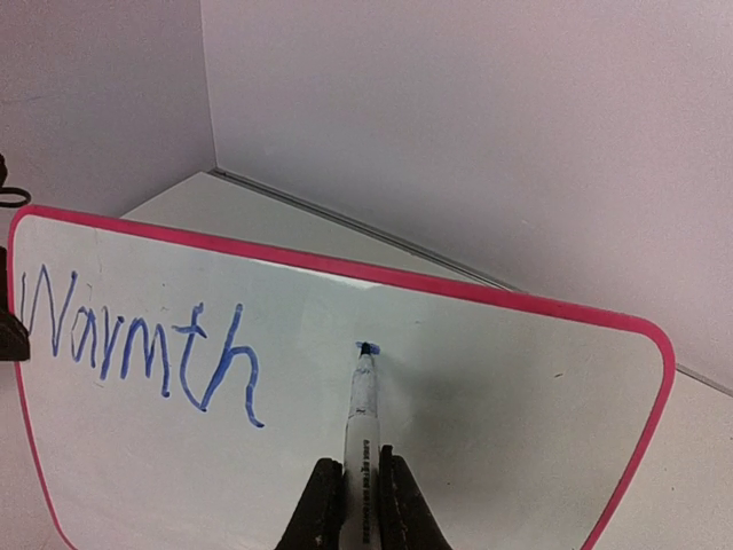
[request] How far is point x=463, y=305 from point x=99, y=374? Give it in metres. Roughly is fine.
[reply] ~0.18 m.
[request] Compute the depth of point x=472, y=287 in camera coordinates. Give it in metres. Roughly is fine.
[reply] ~0.13 m.
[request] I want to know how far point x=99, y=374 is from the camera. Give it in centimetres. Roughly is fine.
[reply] ~17 cm.
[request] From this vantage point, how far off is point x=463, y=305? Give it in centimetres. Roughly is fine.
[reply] ~13 cm.
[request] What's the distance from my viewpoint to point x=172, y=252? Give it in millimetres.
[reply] ~151 mm.
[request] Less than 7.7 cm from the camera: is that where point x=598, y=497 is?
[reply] No.
